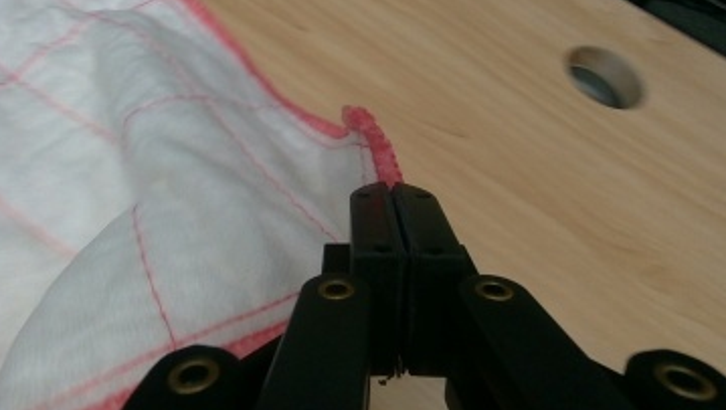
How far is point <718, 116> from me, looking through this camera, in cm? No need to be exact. Approx. 26cm.
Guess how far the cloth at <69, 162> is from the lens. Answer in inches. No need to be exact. Approx. 6in.
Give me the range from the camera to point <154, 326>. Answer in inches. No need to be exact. Approx. 5in.
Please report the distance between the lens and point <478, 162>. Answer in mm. Approx. 206mm.
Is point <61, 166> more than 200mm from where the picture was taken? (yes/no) No.
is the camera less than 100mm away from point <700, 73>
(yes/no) No.
